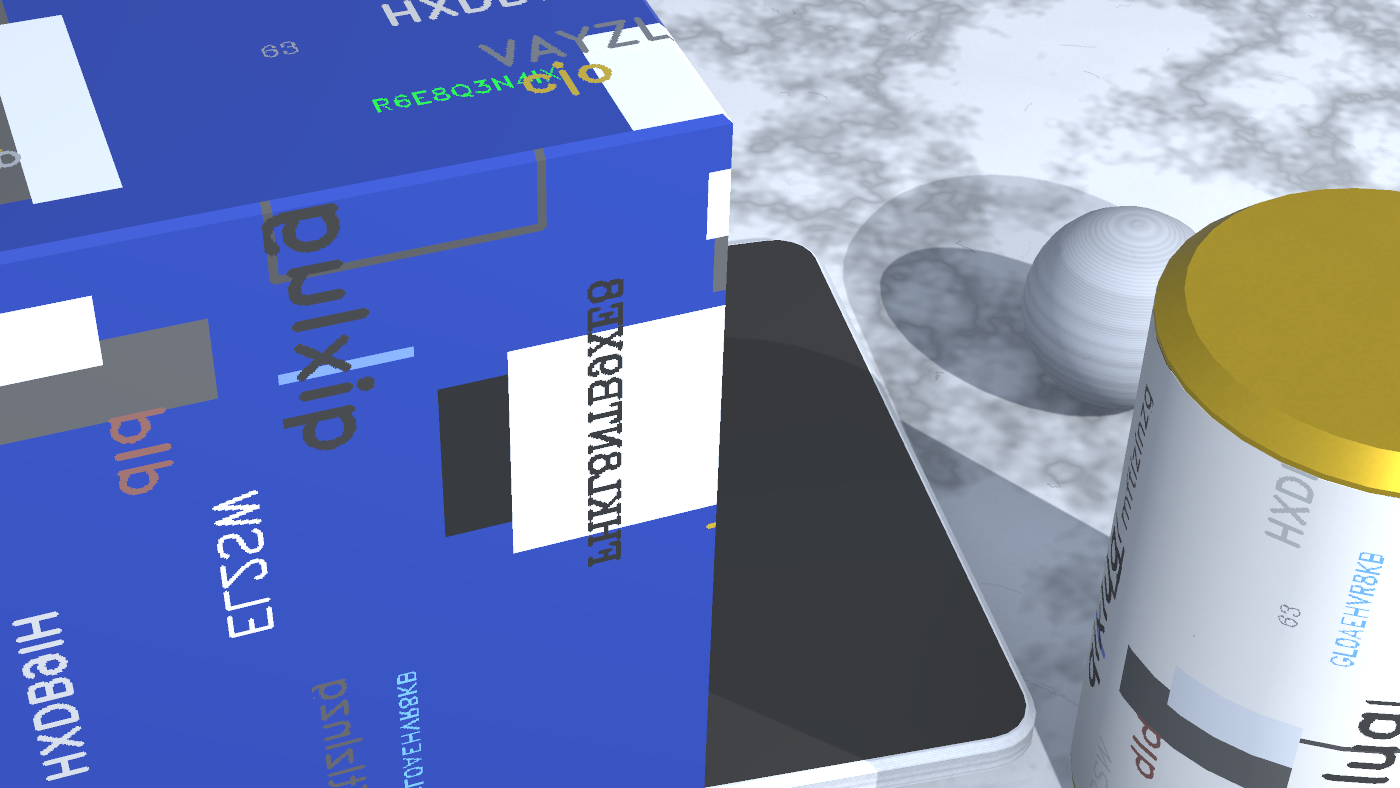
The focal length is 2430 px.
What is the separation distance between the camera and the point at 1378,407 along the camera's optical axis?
34.9 centimetres

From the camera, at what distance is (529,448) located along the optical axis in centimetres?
25.0

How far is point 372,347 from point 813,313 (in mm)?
300

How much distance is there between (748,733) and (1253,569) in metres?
0.109

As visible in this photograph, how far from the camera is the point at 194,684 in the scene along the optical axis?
25.3 centimetres

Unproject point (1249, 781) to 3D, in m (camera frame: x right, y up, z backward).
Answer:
(0.087, -0.061, -0.385)

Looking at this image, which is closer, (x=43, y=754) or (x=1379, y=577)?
(x=43, y=754)

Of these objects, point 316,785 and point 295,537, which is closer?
point 295,537

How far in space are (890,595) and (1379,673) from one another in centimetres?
11.8

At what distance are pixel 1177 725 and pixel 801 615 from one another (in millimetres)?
90

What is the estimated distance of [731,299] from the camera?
0.531 meters

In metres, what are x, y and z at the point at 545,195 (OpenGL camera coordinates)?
(-0.015, 0.019, -0.230)

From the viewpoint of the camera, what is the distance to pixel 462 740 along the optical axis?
0.897 feet

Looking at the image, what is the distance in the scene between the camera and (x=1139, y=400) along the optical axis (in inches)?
14.98

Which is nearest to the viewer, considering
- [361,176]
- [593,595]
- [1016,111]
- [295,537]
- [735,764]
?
[361,176]

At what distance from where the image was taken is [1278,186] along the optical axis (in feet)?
1.919

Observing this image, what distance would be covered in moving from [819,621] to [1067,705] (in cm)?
4.9

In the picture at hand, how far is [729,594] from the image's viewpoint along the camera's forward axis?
0.461m

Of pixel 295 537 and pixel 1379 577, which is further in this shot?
pixel 1379 577

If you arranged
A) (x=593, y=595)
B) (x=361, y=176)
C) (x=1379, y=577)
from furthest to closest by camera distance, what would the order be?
(x=1379, y=577) → (x=593, y=595) → (x=361, y=176)

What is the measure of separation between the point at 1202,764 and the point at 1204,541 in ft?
0.144

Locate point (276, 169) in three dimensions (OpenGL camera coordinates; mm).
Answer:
(-39, 21, -224)

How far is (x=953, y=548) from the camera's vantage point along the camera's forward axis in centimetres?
47.2
